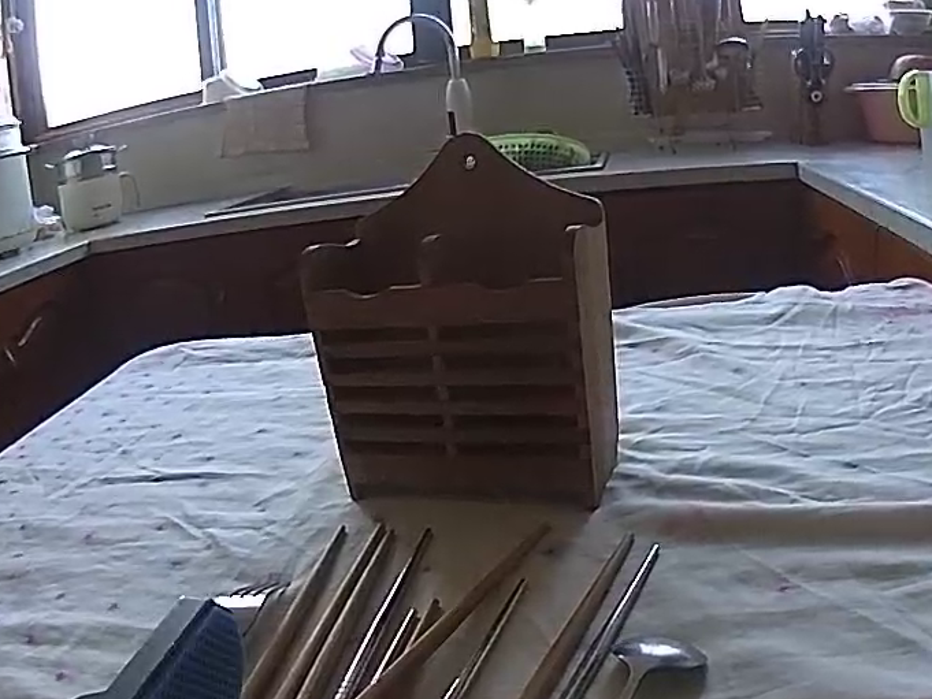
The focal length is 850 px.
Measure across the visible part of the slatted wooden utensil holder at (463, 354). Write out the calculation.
Actual size ≈ 19.5 cm
Opposite edges: (459, 134), (459, 501)
Apparent size = 501 − 134 = 367 px
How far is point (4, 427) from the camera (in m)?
1.235
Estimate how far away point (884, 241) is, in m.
0.953
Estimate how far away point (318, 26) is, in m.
2.080
